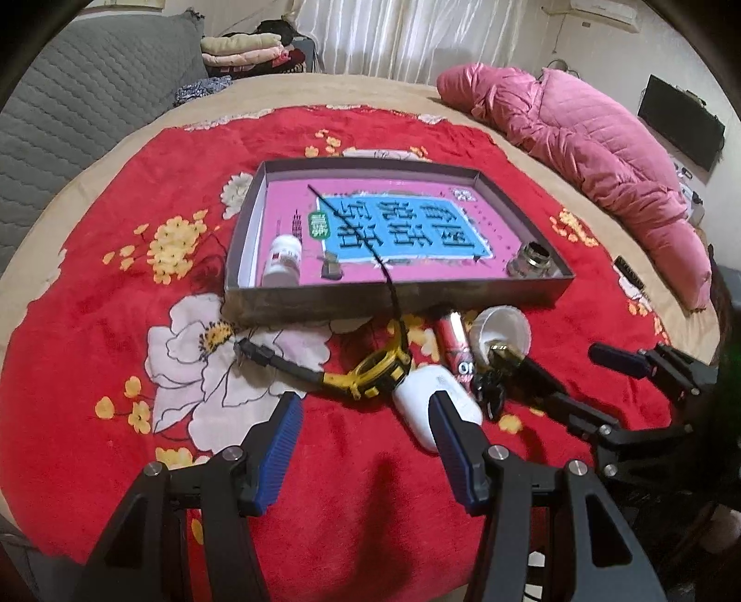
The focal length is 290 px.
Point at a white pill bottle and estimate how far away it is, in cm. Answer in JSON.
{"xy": [281, 272], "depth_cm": 18.5}
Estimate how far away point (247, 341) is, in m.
0.173
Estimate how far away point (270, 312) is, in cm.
18.9
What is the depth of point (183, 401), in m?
0.146
